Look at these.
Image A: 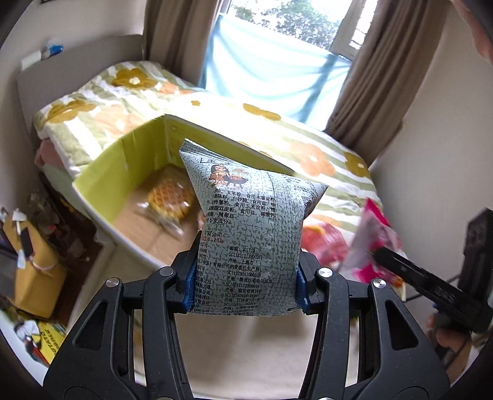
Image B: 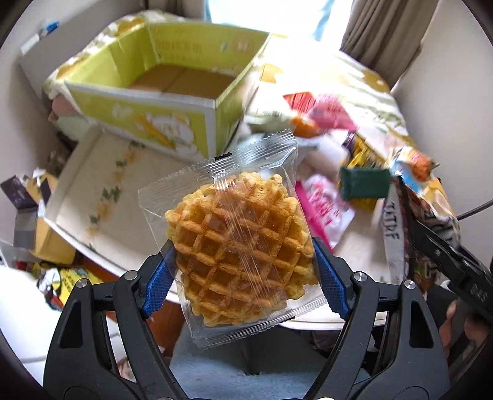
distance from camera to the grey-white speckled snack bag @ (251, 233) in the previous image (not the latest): 8.4 centimetres.
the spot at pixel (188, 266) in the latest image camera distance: 9.0 centimetres.
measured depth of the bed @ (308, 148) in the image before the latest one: 104.4 centimetres.
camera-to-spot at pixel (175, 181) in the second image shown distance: 11.5 centimetres.
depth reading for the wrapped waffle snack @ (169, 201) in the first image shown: 33.9 centimetres.
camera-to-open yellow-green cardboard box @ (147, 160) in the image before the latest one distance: 36.9 centimetres.
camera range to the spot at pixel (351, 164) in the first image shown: 108.8 centimetres.
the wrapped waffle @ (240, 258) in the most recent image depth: 9.1 centimetres.
